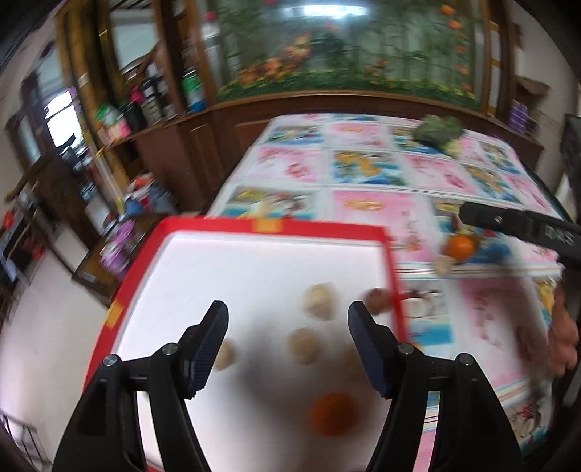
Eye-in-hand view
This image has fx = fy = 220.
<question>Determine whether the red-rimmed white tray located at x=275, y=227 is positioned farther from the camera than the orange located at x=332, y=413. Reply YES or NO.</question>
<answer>YES</answer>
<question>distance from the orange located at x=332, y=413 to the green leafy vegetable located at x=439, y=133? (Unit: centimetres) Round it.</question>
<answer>52 centimetres</answer>
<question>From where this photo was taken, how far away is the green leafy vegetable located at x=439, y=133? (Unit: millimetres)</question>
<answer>359 millimetres</answer>
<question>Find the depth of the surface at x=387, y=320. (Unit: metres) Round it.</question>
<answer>0.17 metres</answer>
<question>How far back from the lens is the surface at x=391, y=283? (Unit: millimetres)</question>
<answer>180 millimetres</answer>
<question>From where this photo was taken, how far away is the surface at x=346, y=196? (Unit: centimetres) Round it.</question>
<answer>30 centimetres</answer>
